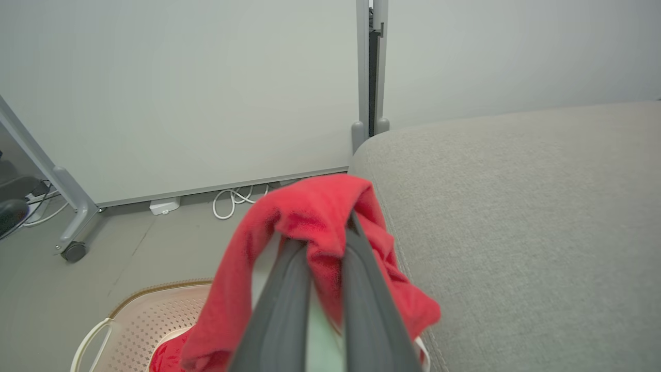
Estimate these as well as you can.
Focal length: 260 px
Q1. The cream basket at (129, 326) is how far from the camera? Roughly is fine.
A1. Around 47 cm.

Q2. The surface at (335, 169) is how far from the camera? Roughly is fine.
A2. Around 88 cm.

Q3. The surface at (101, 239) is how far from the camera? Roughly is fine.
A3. Around 82 cm.

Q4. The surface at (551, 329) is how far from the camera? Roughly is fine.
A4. Around 19 cm.

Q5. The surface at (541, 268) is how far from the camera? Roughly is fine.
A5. Around 22 cm.

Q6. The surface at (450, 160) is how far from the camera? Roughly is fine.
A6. Around 37 cm.

